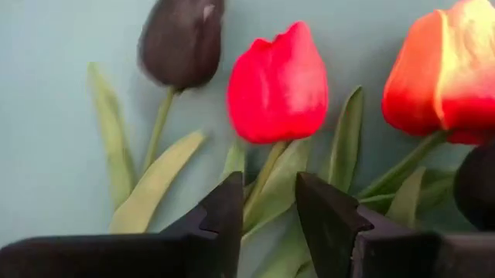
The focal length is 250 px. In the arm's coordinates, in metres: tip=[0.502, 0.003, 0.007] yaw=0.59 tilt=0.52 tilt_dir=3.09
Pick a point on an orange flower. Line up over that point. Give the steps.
Orange flower: at (441, 73)
Going straight down, the gripper lands at: (276, 181)
Offset right in the picture ≈ 0.053 m
Offset up in the picture ≈ 0.039 m
Picture right, in the arm's axes = (cos(yaw), sin(yaw)) = (cos(0.59), sin(0.59)) = (0.831, 0.556)
Picture up, in the arm's axes = (-sin(yaw), cos(yaw)) = (-0.556, 0.831)
Move = offset right × picture right + offset up × picture up = 0.053 × (0.831, 0.556) + 0.039 × (-0.556, 0.831) = (0.022, 0.062) m
Target = tip + move = (0.502, 0.003) + (0.022, 0.062) = (0.524, 0.065) m
Distance to move = √(0.022² + 0.062²) = 0.066 m
Lined up before the move (within 0.02 m)? 0.066 ≥ 0.02, so no
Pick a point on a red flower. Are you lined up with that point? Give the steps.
Red flower: at (278, 85)
Going straight down, the gripper lands at: (276, 181)
Offset right in the picture ≈ 0.007 m
Offset up in the picture ≈ 0.039 m
Picture right, in the arm's axes = (cos(yaw), sin(yaw)) = (cos(0.59), sin(0.59)) = (0.831, 0.556)
Picture up, in the arm's axes = (-sin(yaw), cos(yaw)) = (-0.556, 0.831)
Move = offset right × picture right + offset up × picture up = 0.007 × (0.831, 0.556) + 0.039 × (-0.556, 0.831) = (-0.016, 0.036) m
Target = tip + move = (0.502, 0.003) + (-0.016, 0.036) = (0.486, 0.039) m
Distance to move = √((-0.016)² + 0.036²) = 0.039 m
Lined up (within 0.02 m)? 0.039 ≥ 0.02, so no
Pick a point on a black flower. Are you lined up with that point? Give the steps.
Black flower: at (180, 38)
Going straight down, the gripper lands at: (276, 181)
Offset right in the picture ≈ -0.033 m
Offset up in the picture ≈ 0.059 m
Picture right, in the arm's axes = (cos(yaw), sin(yaw)) = (cos(0.59), sin(0.59)) = (0.831, 0.556)
Picture up, in the arm's axes = (-sin(yaw), cos(yaw)) = (-0.556, 0.831)
Move = offset right × picture right + offset up × picture up = -0.033 × (0.831, 0.556) + 0.059 × (-0.556, 0.831) = (-0.060, 0.031) m
Target = tip + move = (0.502, 0.003) + (-0.060, 0.031) = (0.442, 0.034) m
Distance to move = √((-0.060)² + 0.031²) = 0.068 m
Lined up (within 0.02 m)? 0.068 ≥ 0.02, so no
